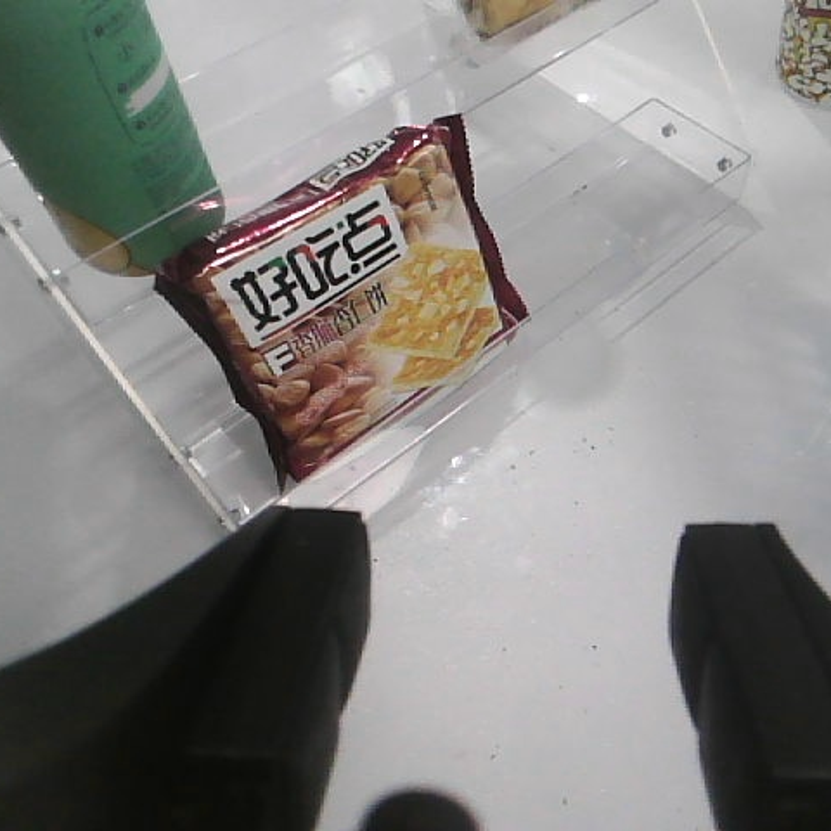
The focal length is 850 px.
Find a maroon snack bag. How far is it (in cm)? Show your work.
Pixel: (355, 295)
Edge pixels: (225, 374), (481, 215)
Size in pixels = sqrt((481 - 225)^2 + (374 - 215)^2) = 301 px
Real size: about 13.6 cm
Depth = focal length * real size / size in pixels = 850 * 13.6 / 301 = 38.4 cm
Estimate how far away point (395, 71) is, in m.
0.605
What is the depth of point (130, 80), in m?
0.295
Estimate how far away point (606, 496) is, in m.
0.403
